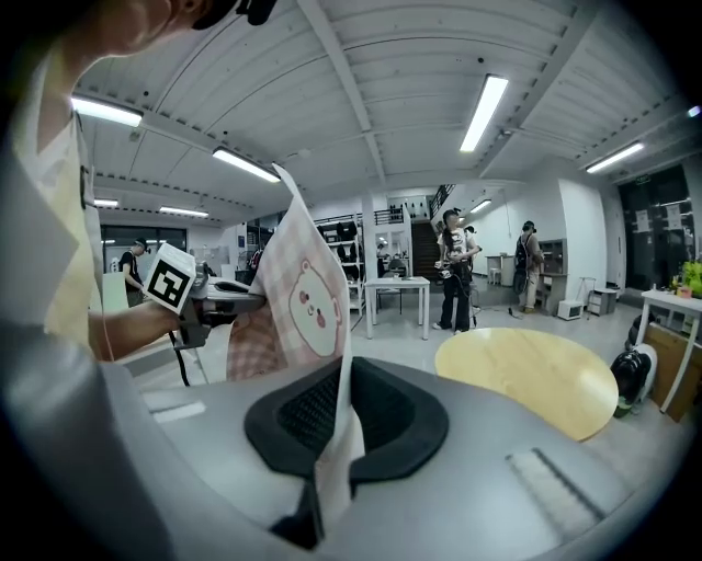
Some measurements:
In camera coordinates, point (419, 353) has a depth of 1.699m.
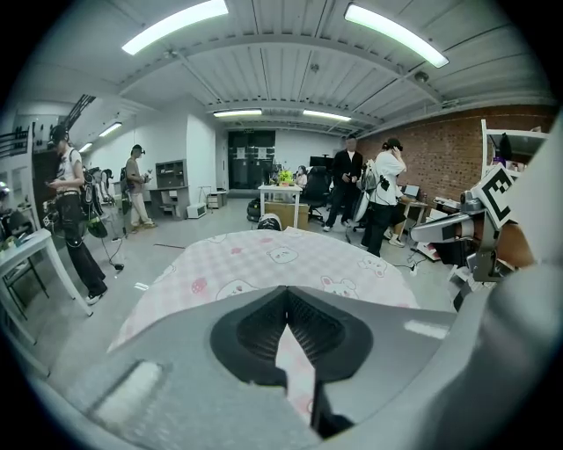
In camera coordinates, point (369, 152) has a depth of 3.549m.
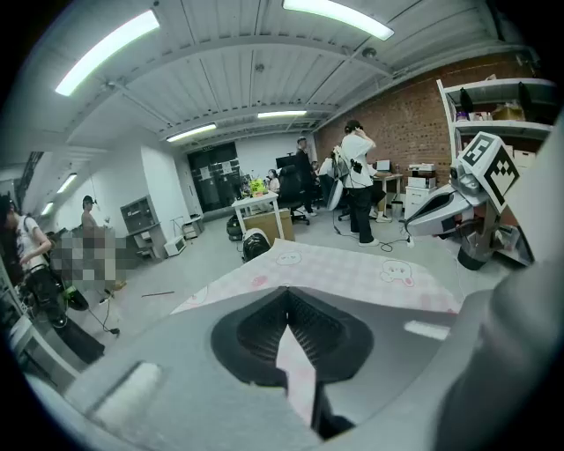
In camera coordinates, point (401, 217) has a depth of 1.973m.
